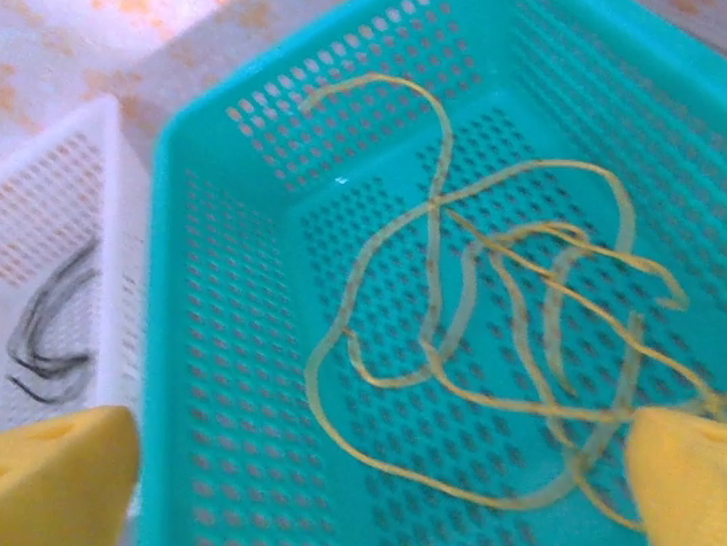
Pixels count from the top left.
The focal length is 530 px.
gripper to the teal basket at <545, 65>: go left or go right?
Right.
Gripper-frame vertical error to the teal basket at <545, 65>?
0.028 meters up.
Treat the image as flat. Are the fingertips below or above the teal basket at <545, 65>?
Below.
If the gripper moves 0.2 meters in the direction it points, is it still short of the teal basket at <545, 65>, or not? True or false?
True.
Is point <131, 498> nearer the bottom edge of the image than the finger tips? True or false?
True.
